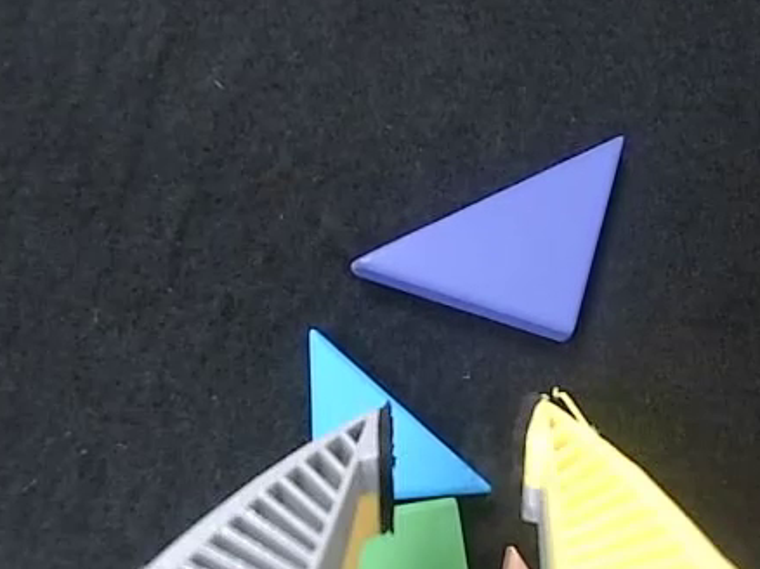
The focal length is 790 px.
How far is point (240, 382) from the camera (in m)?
0.161
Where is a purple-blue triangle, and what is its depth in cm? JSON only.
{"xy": [505, 261], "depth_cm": 16.4}
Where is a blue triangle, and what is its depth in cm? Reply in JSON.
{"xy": [432, 470], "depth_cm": 15.1}
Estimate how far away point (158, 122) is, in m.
0.173
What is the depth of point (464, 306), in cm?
16.4
